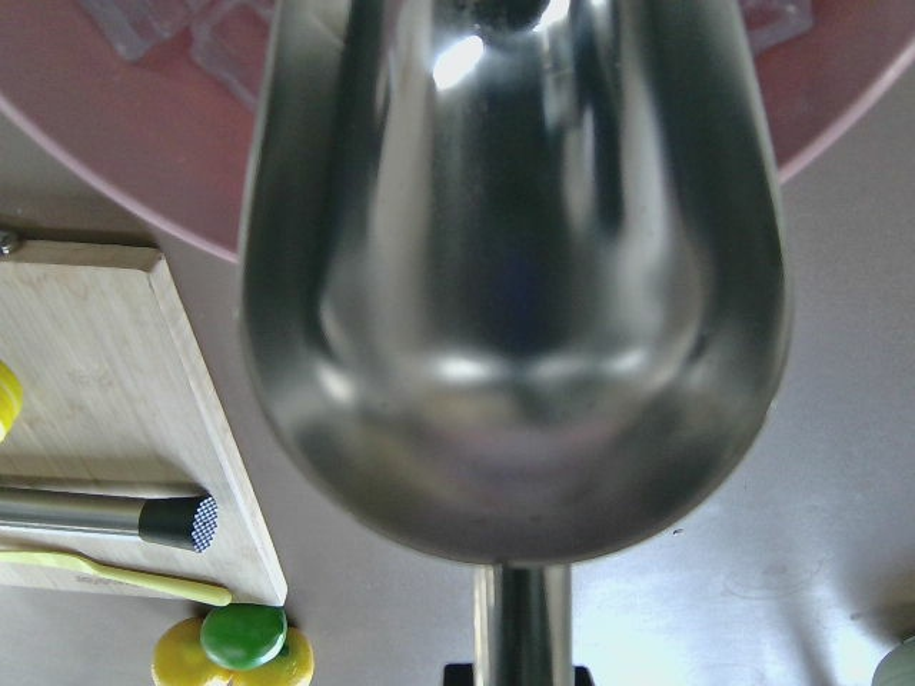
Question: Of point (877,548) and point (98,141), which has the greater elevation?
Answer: Point (98,141)

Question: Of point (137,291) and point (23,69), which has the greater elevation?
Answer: Point (23,69)

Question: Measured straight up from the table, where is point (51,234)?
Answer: Roughly 0.0 in

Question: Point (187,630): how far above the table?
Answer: Roughly 0.8 in

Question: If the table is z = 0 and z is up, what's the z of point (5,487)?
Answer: Roughly 0.8 in

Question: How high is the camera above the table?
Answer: Roughly 8.7 in

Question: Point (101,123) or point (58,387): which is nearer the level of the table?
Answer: Point (58,387)

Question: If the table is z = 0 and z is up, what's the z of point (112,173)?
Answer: Roughly 3.7 in

